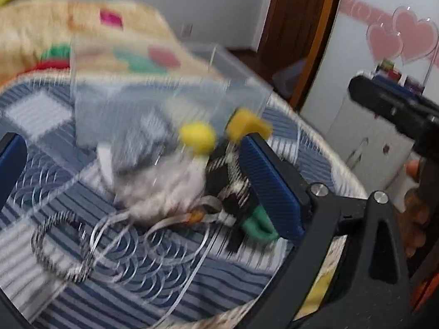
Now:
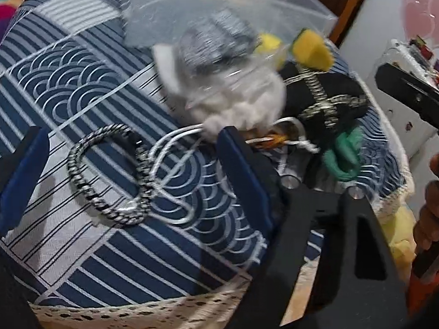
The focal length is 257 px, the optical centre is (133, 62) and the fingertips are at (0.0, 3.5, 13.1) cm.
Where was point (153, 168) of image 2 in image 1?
[94, 243]
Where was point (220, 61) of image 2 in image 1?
[140, 164]
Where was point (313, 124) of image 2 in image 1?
[230, 201]
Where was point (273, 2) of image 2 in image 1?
[210, 87]
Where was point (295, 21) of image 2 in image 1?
[229, 103]
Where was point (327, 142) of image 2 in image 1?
[243, 214]
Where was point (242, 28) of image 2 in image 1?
[162, 133]
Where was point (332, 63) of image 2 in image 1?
[270, 132]
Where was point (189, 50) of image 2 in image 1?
[117, 155]
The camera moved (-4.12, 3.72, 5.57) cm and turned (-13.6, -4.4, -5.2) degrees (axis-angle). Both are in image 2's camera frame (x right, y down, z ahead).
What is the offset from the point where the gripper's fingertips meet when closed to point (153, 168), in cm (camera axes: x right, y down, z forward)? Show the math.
Same point in image 1: (94, 243)
Lens distortion: too large to triangulate
Depth by eye ≈ 14.7 cm
Right of the camera ≈ 1.2 cm
Down from the camera ≈ 6.4 cm
From the fingertips = (right, down, depth) - fingertips = (1.2, 6.4, 14.7) - (0.0, 3.5, 13.1) = (1.2, 2.9, 1.6) cm
Between the fingers? no
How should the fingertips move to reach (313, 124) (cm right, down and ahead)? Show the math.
Same point in image 1: (230, 201)
Lens distortion: too large to triangulate
Depth by eye ≈ 14.6 cm
Right of the camera ≈ 12.8 cm
Down from the camera ≈ 4.4 cm
From the fingertips = (right, down, depth) - fingertips = (12.8, 4.4, 14.6) - (0.0, 3.5, 13.1) = (12.8, 0.9, 1.5) cm
Between the fingers? no
